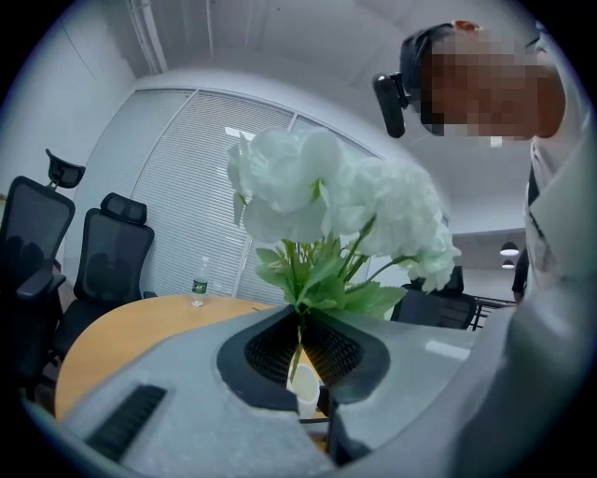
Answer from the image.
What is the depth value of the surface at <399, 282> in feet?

That's 4.6 feet.

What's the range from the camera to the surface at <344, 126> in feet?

I'd say 4.4 feet.

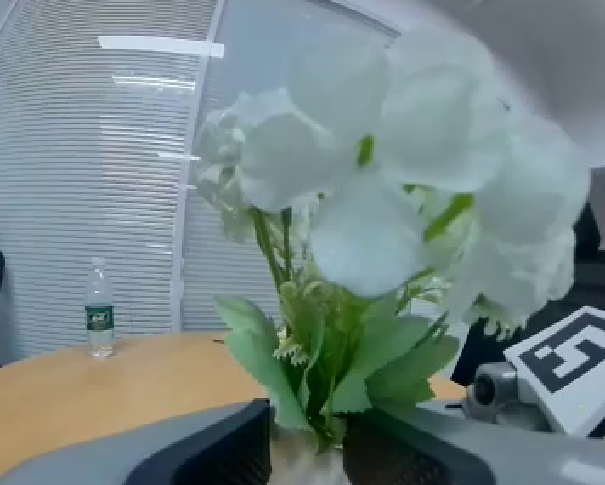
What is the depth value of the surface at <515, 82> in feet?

That's 6.0 feet.

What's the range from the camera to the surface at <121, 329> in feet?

I'd say 2.7 feet.

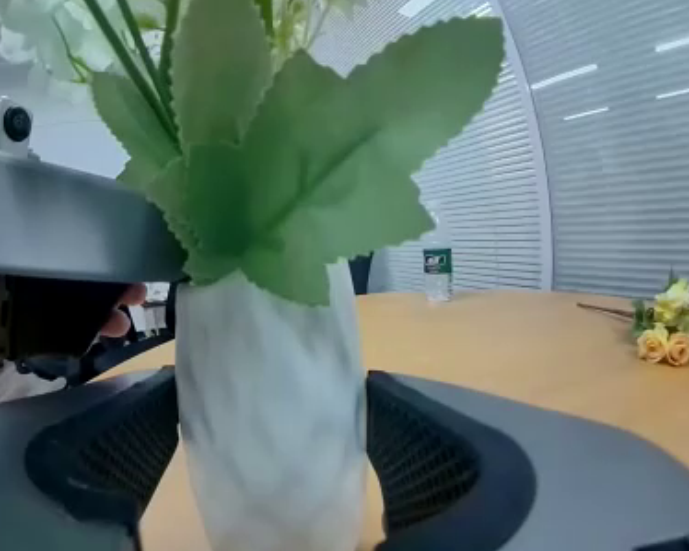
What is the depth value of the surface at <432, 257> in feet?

That's 2.1 feet.

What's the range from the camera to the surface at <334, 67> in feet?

I'd say 4.5 feet.

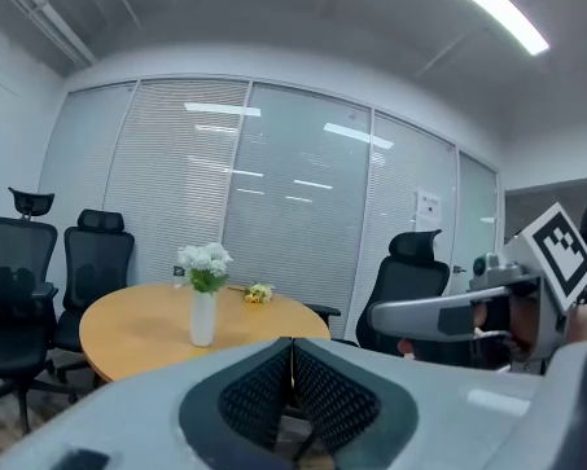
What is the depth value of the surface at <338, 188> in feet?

That's 5.1 feet.

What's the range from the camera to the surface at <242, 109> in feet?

I'd say 4.8 feet.

